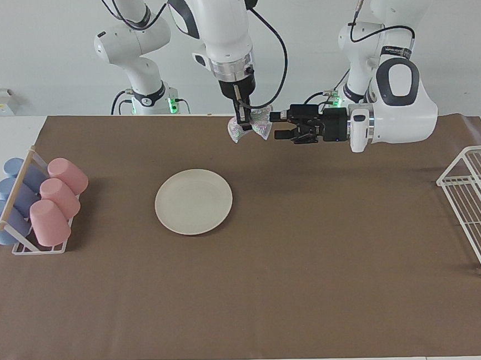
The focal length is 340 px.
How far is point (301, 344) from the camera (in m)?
0.803
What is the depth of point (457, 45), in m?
1.758
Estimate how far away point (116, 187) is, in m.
1.053
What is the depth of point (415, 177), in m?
1.097
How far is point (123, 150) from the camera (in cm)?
114.6
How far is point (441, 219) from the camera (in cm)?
100.6
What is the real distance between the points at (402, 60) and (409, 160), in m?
0.518
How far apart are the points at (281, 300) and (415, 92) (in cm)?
57.3
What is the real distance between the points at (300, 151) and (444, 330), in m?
0.648
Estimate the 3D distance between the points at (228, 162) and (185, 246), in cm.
31.4
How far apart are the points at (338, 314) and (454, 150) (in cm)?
70.6
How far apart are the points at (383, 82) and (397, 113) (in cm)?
6.9
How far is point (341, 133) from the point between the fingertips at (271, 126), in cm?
15.9
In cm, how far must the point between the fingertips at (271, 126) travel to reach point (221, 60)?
21.3
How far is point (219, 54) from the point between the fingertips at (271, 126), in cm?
22.5
